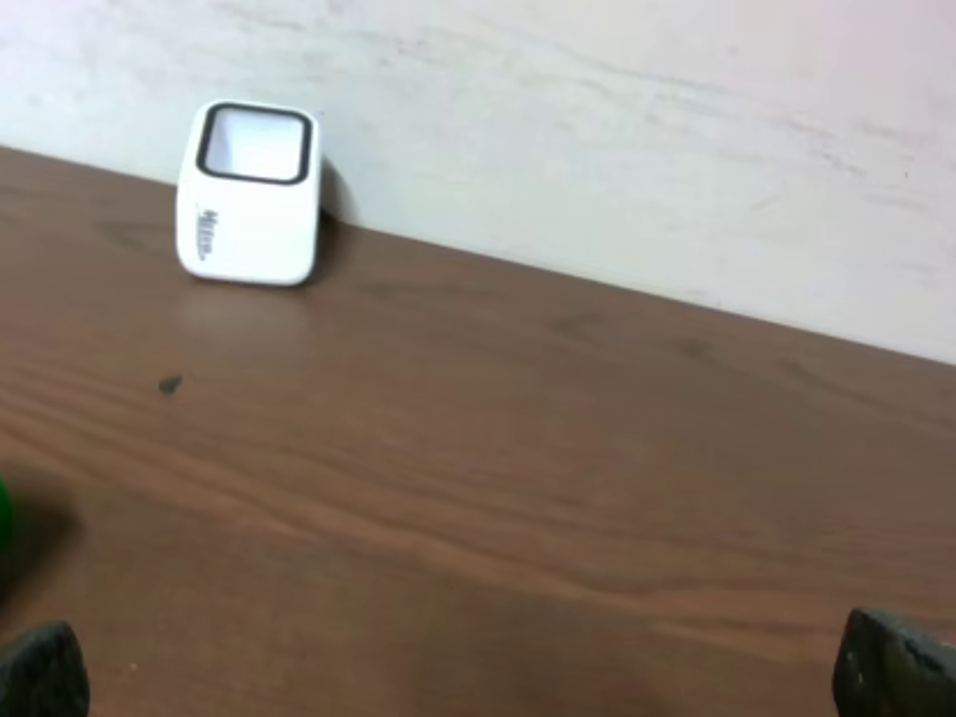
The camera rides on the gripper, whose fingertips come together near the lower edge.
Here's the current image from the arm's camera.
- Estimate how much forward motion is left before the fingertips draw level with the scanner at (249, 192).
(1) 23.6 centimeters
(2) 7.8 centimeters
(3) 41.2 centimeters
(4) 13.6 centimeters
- 3
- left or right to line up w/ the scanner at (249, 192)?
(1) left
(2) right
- 1
